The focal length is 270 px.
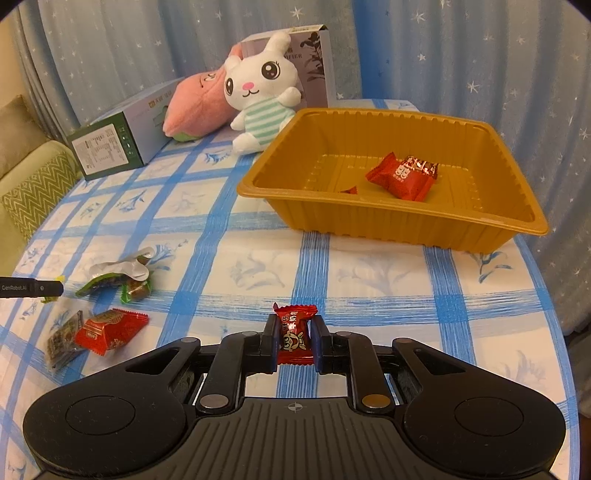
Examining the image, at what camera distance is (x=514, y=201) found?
200 mm

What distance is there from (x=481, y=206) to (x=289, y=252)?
0.23 meters

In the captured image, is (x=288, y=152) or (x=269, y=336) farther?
(x=288, y=152)

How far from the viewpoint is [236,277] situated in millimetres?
261

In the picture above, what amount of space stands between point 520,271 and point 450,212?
12.3 centimetres

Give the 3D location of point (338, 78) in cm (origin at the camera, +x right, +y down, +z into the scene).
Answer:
(10.2, -41.1, 54.0)

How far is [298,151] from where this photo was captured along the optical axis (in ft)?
1.06

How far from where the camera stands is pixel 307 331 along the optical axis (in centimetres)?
12.8

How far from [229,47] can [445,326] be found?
2.578 feet

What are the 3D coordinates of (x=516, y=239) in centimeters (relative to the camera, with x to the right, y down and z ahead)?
(24.6, -1.9, 23.4)

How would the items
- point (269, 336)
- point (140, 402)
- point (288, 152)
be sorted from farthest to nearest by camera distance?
point (288, 152), point (269, 336), point (140, 402)

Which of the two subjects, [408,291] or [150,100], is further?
[150,100]

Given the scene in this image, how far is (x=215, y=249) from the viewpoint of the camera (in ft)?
0.95

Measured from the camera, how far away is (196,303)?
24.6 centimetres

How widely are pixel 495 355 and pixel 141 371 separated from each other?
23.1 cm

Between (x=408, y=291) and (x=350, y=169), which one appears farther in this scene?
(x=350, y=169)

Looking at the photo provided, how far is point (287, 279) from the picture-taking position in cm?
25.0

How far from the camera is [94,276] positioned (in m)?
0.26

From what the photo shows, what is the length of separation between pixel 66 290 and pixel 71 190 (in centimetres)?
38.0

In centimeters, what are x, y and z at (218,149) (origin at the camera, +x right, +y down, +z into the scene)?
(-13.6, -19.1, 45.7)

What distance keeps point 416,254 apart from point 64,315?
41.5cm

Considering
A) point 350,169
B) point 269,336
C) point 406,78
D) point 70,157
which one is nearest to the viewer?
point 269,336

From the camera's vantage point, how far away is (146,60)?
0.61 m
